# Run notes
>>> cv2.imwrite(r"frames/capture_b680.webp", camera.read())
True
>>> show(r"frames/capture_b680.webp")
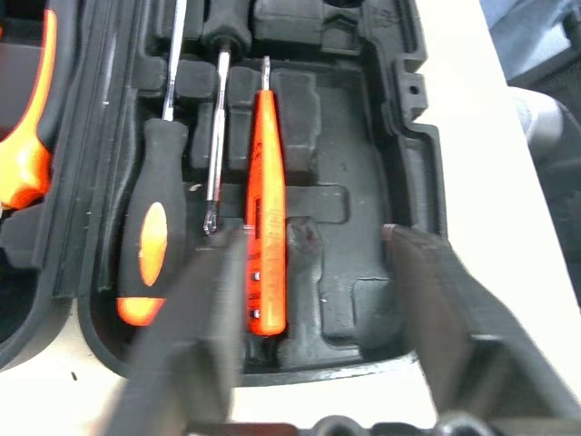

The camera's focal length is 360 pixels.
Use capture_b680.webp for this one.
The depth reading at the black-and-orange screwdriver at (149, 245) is 13.5 cm.
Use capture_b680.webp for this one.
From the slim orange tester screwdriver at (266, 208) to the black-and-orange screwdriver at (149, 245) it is 4.7 cm.
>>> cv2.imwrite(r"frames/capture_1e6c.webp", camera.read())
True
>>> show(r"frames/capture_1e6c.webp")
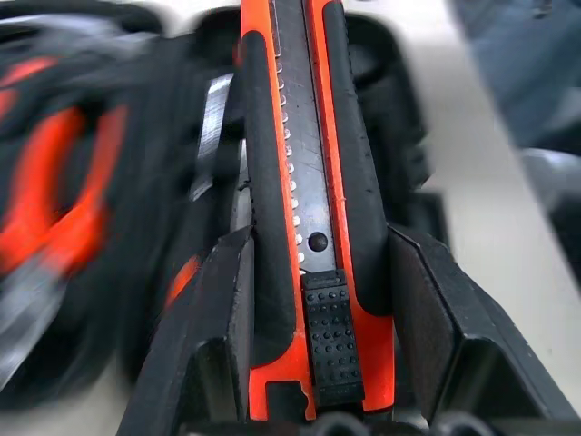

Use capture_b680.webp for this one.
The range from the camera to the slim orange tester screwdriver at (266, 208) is 14.8 cm.
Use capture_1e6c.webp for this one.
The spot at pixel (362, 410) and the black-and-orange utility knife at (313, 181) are 5.6 cm apart.
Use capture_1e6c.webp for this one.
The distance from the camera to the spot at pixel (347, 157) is 9.3 cm.
